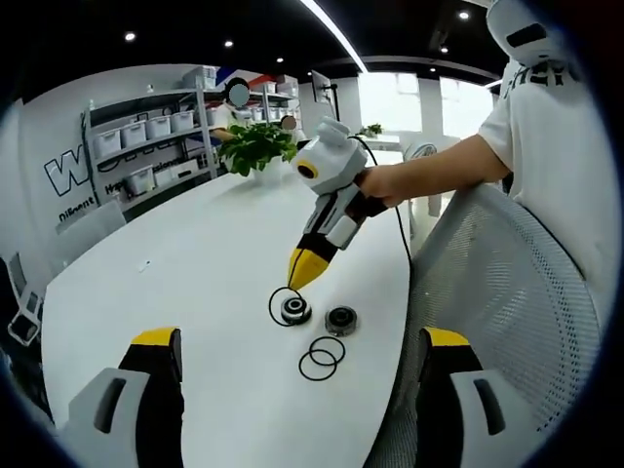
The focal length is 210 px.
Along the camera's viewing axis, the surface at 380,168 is 236mm out.
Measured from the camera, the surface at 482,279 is 174mm away.
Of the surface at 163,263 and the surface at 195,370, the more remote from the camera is the surface at 163,263.
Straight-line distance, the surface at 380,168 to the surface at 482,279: 187mm.
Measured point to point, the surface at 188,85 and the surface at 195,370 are 3166mm apart.
